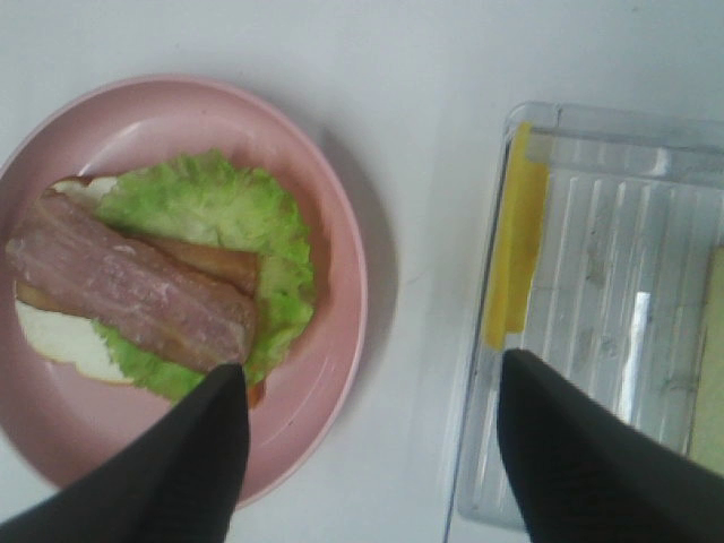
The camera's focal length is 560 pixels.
Is the plate near <66, 421> closer to the left or right edge of the photo? -> Left
Looking at a transparency of this image from its reverse side, is the bacon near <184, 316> to the left or right? -> Right
